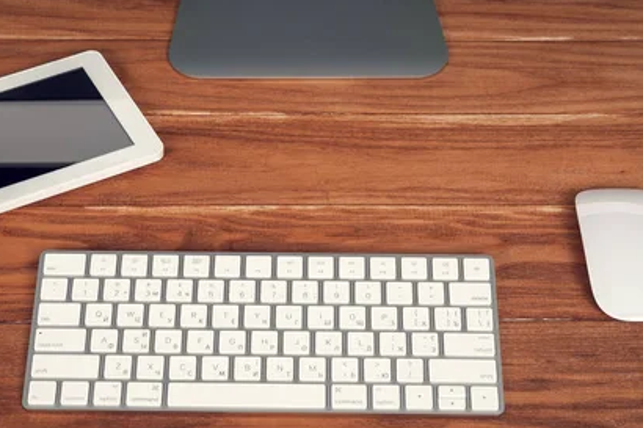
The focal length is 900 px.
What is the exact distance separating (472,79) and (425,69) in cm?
4

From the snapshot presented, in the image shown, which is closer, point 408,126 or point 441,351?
point 441,351

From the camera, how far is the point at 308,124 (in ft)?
2.41

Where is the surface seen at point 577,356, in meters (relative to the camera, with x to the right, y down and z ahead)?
(0.17, 0.10, 0.62)

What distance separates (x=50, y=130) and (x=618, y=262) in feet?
1.44

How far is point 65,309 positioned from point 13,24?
0.31 meters

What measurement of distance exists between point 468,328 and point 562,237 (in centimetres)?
12

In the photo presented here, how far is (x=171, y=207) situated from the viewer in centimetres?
68

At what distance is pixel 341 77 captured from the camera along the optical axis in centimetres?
76

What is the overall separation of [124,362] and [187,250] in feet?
0.33

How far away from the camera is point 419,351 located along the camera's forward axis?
1.98 ft

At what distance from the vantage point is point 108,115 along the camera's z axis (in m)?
0.72

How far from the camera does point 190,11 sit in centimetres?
80

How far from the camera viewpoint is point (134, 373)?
1.92 feet

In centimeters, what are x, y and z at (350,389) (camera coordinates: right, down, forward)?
(2, 11, 59)

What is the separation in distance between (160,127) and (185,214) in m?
0.09

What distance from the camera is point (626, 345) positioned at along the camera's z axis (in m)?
0.63

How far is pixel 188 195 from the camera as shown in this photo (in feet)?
2.24

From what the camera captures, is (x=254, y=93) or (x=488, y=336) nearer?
(x=488, y=336)

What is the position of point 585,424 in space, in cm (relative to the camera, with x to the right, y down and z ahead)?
(17, 13, 59)
